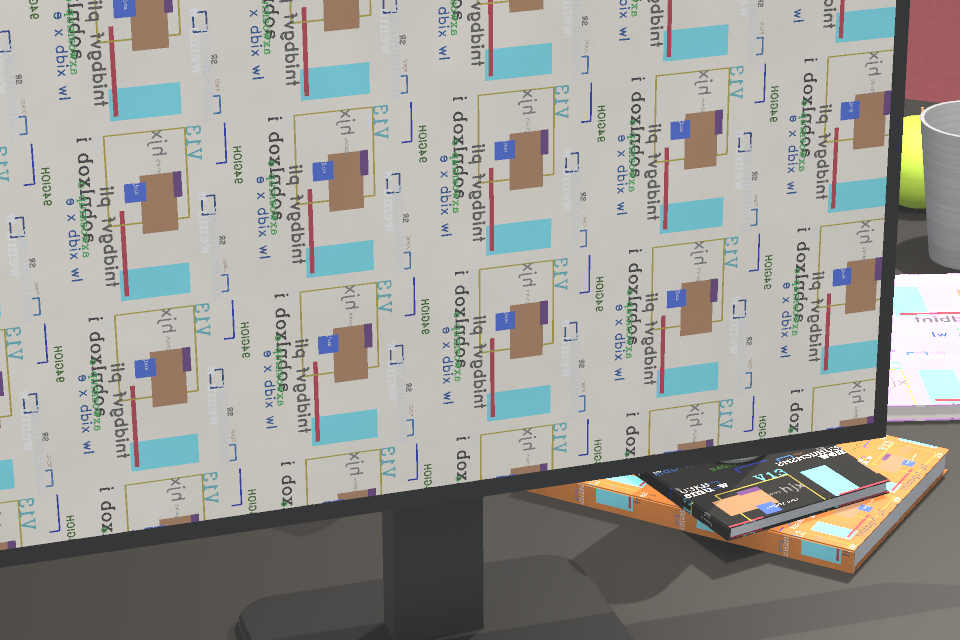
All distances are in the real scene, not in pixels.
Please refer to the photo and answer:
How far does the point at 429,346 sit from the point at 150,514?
0.183 metres

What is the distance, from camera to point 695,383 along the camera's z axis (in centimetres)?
172.8

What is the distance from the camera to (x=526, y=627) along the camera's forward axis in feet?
5.788

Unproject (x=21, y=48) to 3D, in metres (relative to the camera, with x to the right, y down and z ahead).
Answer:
(-0.238, -0.141, 1.527)

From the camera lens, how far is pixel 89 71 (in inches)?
60.73

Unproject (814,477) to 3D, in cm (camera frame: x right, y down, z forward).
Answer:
(21.7, 10.2, 190.7)

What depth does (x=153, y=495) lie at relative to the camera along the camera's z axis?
1.651 metres

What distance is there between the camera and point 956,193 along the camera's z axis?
225.3 centimetres

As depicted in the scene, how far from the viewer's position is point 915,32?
5537mm

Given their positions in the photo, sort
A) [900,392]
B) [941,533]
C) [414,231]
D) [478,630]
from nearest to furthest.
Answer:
1. [414,231]
2. [478,630]
3. [941,533]
4. [900,392]

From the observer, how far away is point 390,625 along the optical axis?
1.755 m

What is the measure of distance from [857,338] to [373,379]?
0.298 m

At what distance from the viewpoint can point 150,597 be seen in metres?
1.821

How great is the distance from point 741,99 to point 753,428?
21.0 centimetres

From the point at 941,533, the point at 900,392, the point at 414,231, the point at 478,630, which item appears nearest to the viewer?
the point at 414,231

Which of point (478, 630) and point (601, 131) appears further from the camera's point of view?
point (478, 630)

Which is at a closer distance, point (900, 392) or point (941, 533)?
point (941, 533)

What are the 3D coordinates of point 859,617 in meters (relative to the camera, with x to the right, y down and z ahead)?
(0.231, 0.181, 1.792)

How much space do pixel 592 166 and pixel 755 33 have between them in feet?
0.387

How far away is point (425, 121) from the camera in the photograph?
161.1 centimetres

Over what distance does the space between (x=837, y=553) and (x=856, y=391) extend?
0.130 meters

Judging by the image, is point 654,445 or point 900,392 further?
point 900,392

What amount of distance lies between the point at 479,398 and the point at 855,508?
0.322 meters
